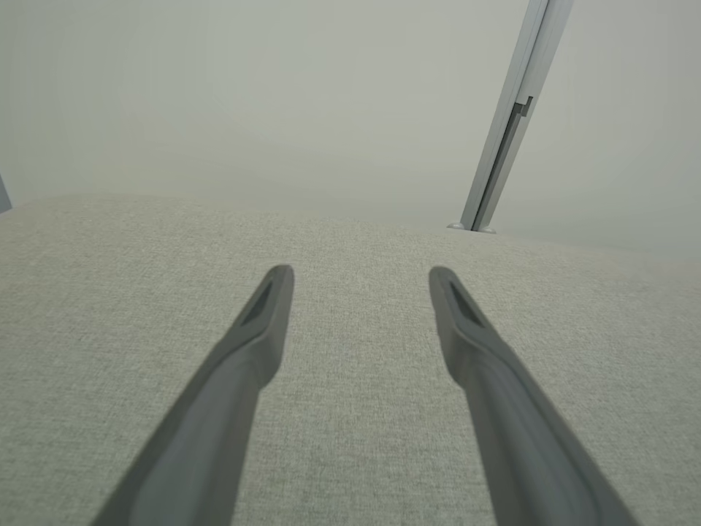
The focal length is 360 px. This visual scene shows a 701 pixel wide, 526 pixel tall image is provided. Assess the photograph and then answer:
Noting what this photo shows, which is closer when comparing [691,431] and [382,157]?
[691,431]

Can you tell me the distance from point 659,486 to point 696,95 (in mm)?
737

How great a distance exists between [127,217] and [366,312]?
279 millimetres

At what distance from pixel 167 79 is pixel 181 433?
72.6 centimetres

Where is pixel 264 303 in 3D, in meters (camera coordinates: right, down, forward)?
(-0.021, 0.010, 0.091)

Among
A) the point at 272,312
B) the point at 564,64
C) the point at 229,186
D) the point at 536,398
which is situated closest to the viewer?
the point at 536,398

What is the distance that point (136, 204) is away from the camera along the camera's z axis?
0.415 metres

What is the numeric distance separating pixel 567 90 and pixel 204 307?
67.9 centimetres

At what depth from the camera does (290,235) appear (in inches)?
14.71

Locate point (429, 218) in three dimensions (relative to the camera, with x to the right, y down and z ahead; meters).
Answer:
(0.166, -0.094, 0.736)

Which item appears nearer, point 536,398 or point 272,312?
point 536,398

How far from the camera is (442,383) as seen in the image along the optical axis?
22.6cm

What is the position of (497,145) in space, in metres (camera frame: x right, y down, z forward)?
(0.279, -0.225, 0.653)

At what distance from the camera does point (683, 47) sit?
21.15 inches

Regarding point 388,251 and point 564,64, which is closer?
point 388,251

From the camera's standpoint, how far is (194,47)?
0.596 metres

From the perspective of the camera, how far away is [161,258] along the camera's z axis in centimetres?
31.2

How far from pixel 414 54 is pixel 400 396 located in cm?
56.8

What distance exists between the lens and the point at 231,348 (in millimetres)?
78

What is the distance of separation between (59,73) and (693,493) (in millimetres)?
955

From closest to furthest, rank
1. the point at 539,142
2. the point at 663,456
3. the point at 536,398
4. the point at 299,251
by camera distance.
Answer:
1. the point at 536,398
2. the point at 663,456
3. the point at 299,251
4. the point at 539,142

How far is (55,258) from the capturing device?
302 mm

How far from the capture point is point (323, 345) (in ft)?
0.800
